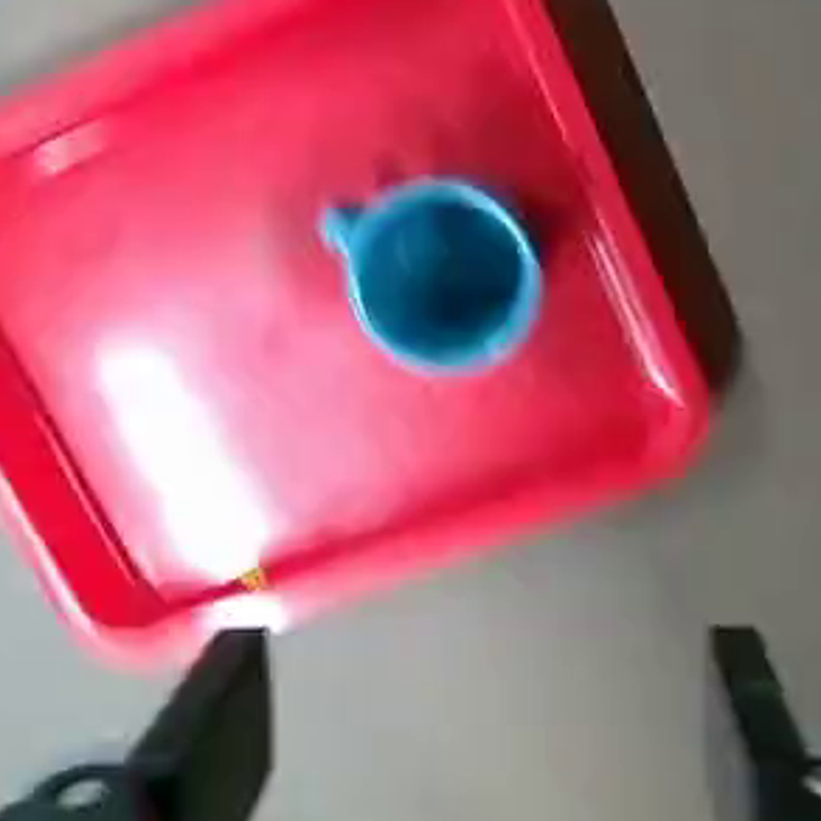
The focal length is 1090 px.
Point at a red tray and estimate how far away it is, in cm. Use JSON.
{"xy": [105, 276], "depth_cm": 51.1}
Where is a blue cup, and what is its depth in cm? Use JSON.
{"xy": [442, 262], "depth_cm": 48.9}
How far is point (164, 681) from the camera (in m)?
0.57
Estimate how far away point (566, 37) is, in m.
0.47
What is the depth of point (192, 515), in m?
0.54
